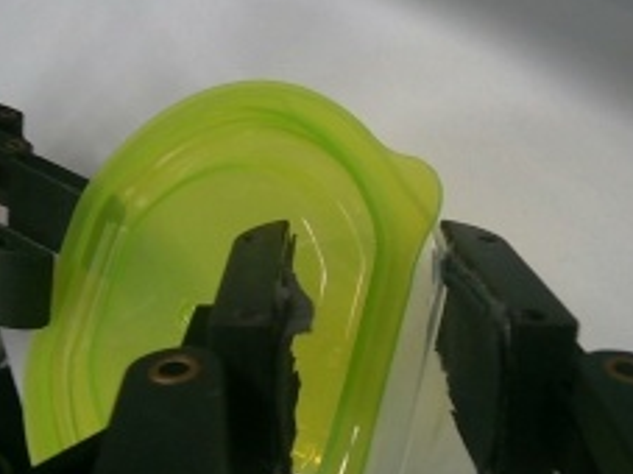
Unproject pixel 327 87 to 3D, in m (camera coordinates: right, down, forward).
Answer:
(0.004, -0.051, 0.208)

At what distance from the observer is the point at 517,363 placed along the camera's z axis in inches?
2.89

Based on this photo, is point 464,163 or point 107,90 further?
point 107,90

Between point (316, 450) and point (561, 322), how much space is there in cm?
3.9

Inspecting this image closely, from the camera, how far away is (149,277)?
0.13 m

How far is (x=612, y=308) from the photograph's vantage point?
0.14 metres

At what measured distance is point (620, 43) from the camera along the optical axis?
15.3 cm

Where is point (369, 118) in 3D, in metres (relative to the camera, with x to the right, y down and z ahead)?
(0.017, -0.038, 0.194)

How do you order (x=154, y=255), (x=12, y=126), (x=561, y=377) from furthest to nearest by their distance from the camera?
(x=12, y=126), (x=154, y=255), (x=561, y=377)

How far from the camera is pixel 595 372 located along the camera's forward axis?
0.07m

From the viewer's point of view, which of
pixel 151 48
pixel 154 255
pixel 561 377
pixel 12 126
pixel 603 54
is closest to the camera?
pixel 561 377

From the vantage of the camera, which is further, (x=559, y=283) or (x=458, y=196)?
(x=458, y=196)

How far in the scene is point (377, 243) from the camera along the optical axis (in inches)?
3.72

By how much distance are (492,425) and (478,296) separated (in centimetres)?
1.7

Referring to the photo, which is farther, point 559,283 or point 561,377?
point 559,283

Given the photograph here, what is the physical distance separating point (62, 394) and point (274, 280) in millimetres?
80

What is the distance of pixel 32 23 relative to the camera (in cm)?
35.7

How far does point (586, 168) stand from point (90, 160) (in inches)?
8.49

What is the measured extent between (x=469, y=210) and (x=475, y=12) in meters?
0.06

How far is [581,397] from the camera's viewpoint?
68 mm

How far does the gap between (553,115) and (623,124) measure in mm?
17

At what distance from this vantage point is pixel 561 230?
0.15 m

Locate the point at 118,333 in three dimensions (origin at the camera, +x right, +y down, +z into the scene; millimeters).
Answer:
(-44, 21, 134)
